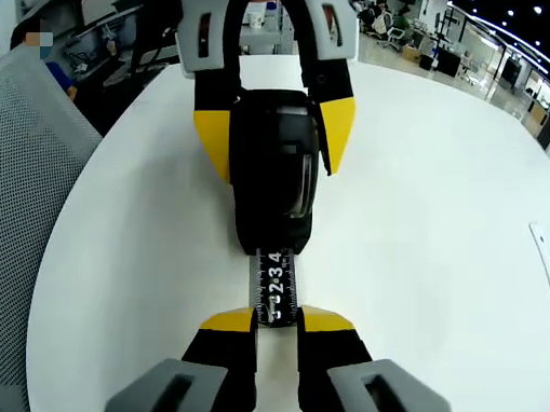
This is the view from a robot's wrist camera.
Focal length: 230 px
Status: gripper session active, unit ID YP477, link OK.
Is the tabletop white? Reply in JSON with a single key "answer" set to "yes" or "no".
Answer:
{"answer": "yes"}
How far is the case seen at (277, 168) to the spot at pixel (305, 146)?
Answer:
1.8 centimetres.
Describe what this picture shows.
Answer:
Two grippers with yellow-tipped fingers hold a black tape measure and the end of its pulled-out blade over a white table in an office-like room.
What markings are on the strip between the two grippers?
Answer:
It has white numbers and fine ruler lines on a dark background.
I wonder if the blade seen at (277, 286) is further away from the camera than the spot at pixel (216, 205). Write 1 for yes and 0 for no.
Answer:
0
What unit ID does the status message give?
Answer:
YP477
